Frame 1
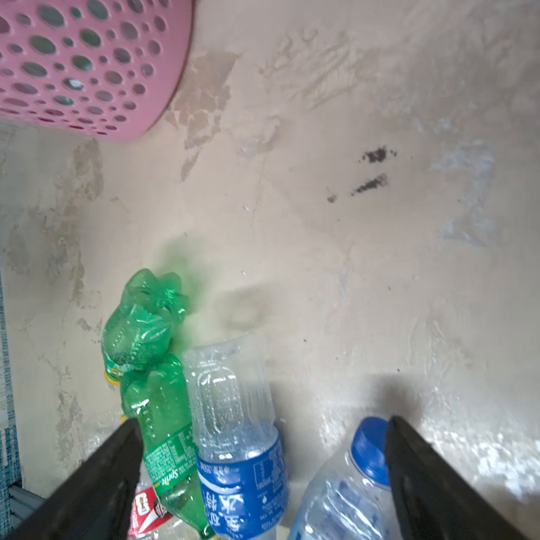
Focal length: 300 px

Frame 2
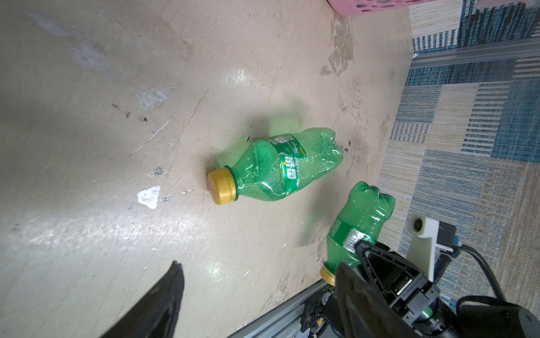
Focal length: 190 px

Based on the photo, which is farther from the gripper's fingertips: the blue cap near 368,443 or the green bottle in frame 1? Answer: the green bottle
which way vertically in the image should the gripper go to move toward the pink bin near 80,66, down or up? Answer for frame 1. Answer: up
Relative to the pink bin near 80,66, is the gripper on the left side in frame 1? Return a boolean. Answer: false
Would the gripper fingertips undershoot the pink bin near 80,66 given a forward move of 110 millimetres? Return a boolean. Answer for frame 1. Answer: true
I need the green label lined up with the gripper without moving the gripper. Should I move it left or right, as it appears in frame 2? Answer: left
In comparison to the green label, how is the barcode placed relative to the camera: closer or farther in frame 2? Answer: farther
